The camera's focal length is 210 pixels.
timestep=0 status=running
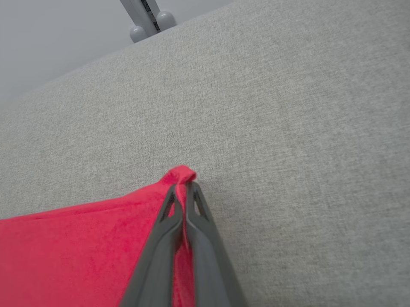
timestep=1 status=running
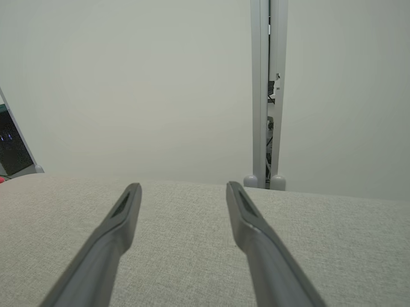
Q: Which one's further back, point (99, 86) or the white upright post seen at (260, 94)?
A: point (99, 86)
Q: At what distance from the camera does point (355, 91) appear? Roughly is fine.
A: 19 in
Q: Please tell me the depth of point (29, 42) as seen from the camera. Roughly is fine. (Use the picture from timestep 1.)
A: 26 in
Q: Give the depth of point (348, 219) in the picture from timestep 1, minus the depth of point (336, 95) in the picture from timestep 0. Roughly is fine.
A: 4 in
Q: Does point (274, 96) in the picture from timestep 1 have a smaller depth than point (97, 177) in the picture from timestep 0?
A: no
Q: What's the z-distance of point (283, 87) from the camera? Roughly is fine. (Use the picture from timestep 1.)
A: 20 in
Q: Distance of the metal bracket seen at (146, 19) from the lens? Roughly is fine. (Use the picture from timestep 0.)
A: 19 in
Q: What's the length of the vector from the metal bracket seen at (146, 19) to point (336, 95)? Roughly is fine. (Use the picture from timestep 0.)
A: 19 in
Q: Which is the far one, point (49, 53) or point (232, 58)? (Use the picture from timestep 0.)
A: point (49, 53)
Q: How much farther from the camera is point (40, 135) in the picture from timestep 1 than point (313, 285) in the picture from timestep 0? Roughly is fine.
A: 28 in
